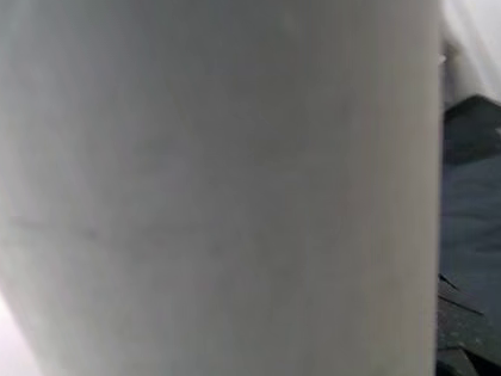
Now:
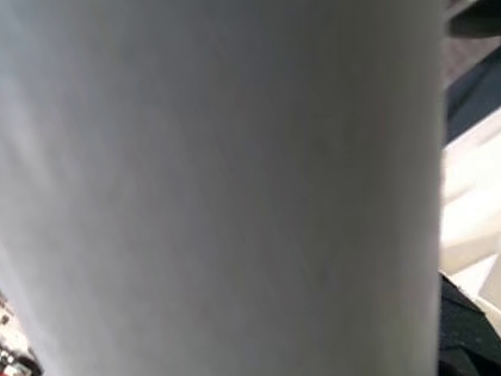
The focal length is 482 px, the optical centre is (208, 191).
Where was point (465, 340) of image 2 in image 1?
on the gripper
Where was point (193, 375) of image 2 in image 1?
out of view
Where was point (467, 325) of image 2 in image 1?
on the gripper
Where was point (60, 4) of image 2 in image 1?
out of view
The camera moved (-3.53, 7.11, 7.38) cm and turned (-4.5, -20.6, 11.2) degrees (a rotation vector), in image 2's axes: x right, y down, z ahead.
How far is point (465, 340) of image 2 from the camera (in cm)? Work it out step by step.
Match in image 1: it moves with the camera, so can't triangulate
Depth ≈ 6.8 cm
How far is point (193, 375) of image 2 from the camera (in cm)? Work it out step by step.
Match in image 1: out of view, so can't triangulate
Depth ≈ 5.7 cm
